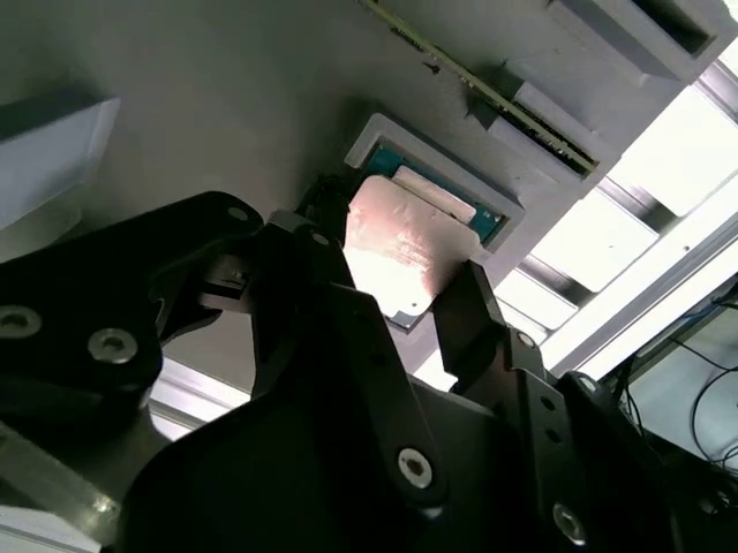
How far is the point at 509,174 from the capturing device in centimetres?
14.8

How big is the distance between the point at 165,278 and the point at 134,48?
3.34 inches

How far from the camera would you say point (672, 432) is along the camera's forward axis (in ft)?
4.132

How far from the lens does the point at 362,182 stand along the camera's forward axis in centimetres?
13.6

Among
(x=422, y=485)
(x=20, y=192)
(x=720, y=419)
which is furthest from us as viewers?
(x=720, y=419)

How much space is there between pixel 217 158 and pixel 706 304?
1022 mm

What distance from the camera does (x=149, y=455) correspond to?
64mm

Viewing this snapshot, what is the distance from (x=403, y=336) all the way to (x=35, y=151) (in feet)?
0.409

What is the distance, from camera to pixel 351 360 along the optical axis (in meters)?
0.078

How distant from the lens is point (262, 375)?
0.101 m

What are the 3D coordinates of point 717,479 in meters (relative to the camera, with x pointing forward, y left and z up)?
(1.476, -1.144, -0.677)

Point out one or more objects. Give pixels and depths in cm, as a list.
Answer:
- cpu (399,260): 15.0 cm

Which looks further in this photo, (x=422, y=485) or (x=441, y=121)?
(x=441, y=121)

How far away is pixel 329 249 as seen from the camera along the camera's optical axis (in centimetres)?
11.2

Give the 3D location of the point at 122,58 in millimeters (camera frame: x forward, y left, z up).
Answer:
(133, 72, 63)

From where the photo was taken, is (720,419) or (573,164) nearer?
(573,164)

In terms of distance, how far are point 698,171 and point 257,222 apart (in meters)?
0.148

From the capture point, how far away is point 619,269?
17.5 cm
